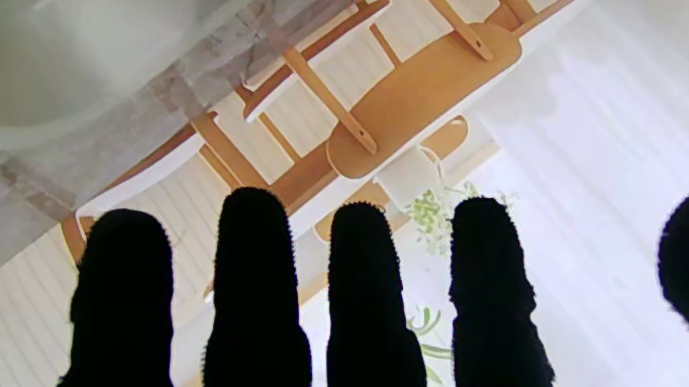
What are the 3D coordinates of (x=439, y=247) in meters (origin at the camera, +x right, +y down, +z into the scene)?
(0.074, 0.041, 0.415)

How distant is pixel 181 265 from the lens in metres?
0.474

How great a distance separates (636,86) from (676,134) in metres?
0.047

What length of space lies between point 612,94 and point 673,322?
0.174 metres

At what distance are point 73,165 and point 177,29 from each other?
0.689 ft

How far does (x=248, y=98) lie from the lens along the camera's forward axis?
1.557 ft

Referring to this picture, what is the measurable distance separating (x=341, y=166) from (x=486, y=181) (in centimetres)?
11.5

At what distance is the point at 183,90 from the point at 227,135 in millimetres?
84

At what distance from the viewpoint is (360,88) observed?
45.4 centimetres

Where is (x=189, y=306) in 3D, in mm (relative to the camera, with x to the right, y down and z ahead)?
(-124, 92, 468)

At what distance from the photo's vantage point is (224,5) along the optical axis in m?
0.219

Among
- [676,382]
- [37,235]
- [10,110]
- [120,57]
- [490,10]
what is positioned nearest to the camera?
[10,110]

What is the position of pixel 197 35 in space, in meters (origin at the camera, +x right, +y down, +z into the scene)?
(-0.056, -0.062, 0.222)

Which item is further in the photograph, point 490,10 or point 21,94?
point 490,10

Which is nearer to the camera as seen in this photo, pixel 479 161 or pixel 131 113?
pixel 131 113

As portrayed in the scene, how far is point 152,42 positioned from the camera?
219 millimetres

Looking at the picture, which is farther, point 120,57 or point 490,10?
point 490,10

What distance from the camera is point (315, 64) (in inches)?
18.33

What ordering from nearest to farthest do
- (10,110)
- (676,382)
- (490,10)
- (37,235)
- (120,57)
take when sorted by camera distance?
(10,110), (120,57), (676,382), (490,10), (37,235)

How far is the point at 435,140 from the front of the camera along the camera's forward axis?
0.428 metres

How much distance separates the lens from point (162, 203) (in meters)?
0.486

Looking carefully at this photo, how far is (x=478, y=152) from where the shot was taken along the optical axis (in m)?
0.418

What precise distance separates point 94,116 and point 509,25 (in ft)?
1.074
